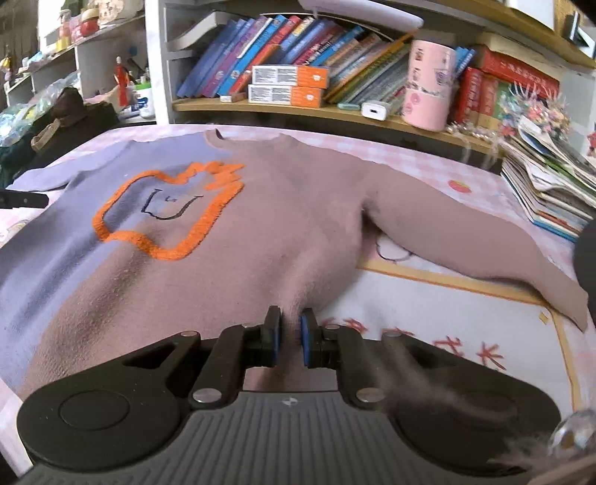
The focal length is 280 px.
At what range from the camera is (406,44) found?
38.3 centimetres

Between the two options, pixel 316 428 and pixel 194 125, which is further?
pixel 194 125

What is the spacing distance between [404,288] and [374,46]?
0.481 metres

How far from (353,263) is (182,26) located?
68.3 cm

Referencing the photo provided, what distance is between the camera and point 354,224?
0.719ft

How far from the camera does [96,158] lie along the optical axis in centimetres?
37.8

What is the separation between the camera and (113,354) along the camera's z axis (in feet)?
0.400

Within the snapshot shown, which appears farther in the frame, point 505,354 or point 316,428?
point 505,354

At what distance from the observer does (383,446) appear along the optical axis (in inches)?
1.60

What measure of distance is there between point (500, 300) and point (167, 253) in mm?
279

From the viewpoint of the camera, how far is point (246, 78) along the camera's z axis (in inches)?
19.83

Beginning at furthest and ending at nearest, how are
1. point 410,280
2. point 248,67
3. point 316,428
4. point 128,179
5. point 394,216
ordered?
point 248,67 → point 128,179 → point 394,216 → point 410,280 → point 316,428

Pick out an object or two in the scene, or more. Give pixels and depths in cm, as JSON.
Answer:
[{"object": "pink sleeve", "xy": [484, 239], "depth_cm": 21.2}, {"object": "orange outlined motif", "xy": [168, 213], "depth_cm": 25.0}, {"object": "bookshelf", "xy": [317, 112], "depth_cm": 47.2}]

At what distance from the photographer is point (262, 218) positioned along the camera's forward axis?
23.0 cm

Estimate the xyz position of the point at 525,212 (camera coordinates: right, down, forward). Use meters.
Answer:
(0.347, -0.053, 0.294)

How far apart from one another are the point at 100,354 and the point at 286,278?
4.76 inches

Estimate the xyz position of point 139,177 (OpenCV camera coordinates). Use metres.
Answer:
(-0.177, -0.085, 0.290)

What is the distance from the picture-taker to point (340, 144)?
0.428 m
